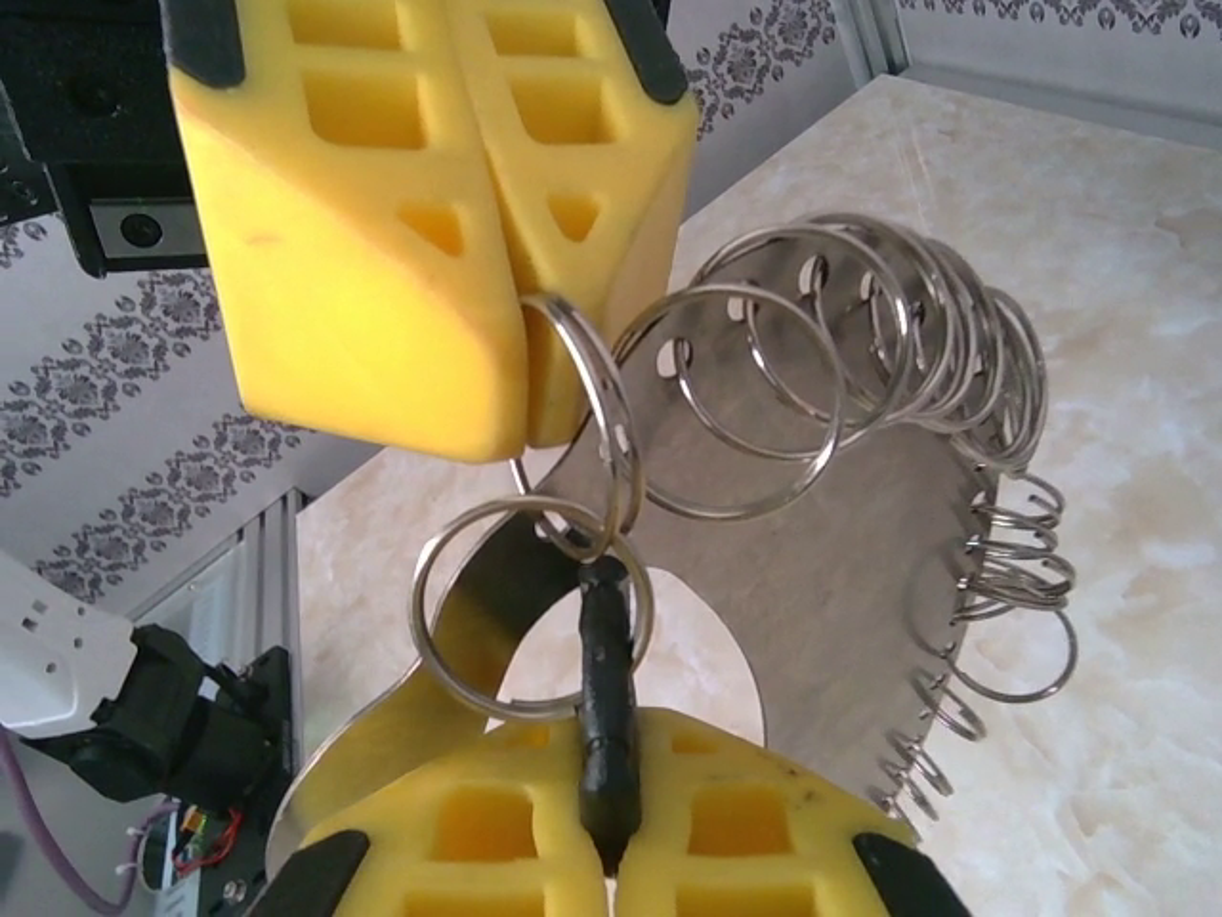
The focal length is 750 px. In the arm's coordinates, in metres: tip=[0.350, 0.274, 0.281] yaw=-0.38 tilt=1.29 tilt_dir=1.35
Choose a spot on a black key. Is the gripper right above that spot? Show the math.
Black key: at (604, 660)
Spot straight below the gripper: below the picture
Offset right in the picture ≈ 0.010 m
Offset up in the picture ≈ -0.001 m
Picture right, in the arm's axes = (cos(yaw), sin(yaw)) = (cos(-0.38), sin(-0.38)) = (0.929, -0.371)
Picture up, in the arm's axes = (-sin(yaw), cos(yaw)) = (0.371, 0.929)
Move = offset right × picture right + offset up × picture up = 0.010 × (0.929, -0.371) + (-0.001) × (0.371, 0.929) = (0.009, -0.005) m
Goal = tip + move = (0.350, 0.274) + (0.009, -0.005) = (0.359, 0.269) m
Length of the move = √(0.009² + (-0.005)²) = 0.010 m
Lined up (within 0.02 m)? 0.010 < 0.02, so yes
